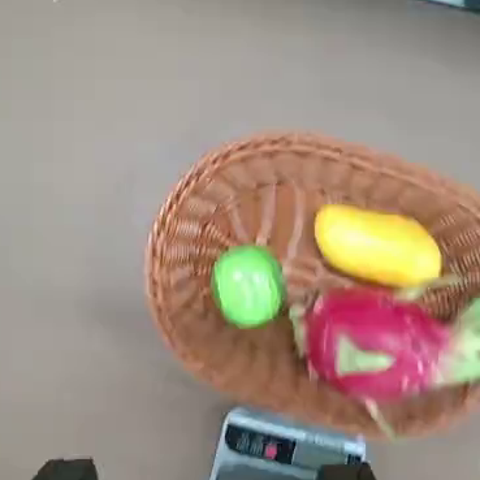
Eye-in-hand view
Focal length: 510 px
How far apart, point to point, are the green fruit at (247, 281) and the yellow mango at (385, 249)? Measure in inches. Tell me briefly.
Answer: Somewhere around 4.9 inches.
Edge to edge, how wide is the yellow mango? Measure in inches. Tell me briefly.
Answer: About 2.3 inches across.
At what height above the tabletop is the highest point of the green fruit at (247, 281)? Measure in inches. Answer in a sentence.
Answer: It reaches 3.2 inches.
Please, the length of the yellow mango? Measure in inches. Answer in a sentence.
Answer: That's around 4.3 inches.
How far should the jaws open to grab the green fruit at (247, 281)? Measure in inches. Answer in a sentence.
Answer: I'd estimate 2.4 inches.
